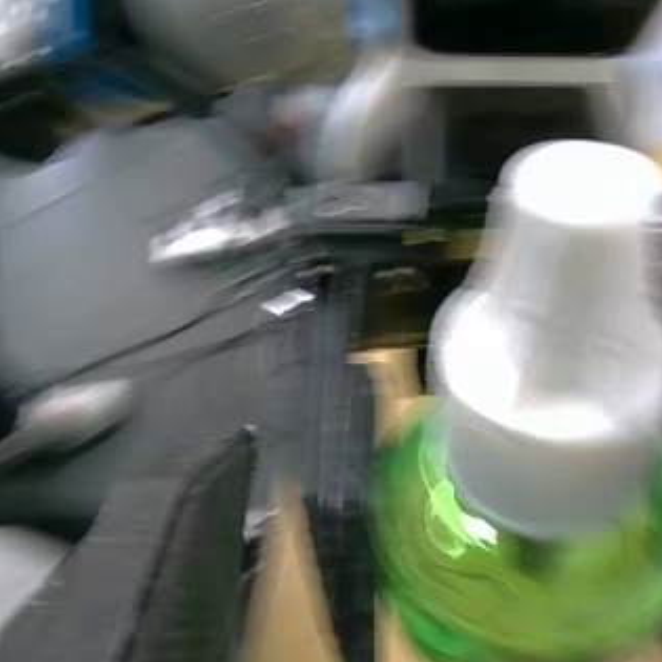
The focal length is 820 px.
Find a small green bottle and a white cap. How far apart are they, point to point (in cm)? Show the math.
Small green bottle: pixel (539, 536), depth ~ 9.5 cm
White cap: pixel (562, 347), depth ~ 8.6 cm
Gap across the image ~ 2.2 cm
Depth gap = 9.5 - 8.6 = 0.9 cm
Total distance = sqrt(gap across the image**2 + depth gap**2) = sqrt(2.2**2 + 0.9**2) = 2.4 cm
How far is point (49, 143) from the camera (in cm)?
31.4
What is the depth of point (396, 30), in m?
0.143
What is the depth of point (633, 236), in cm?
8.1
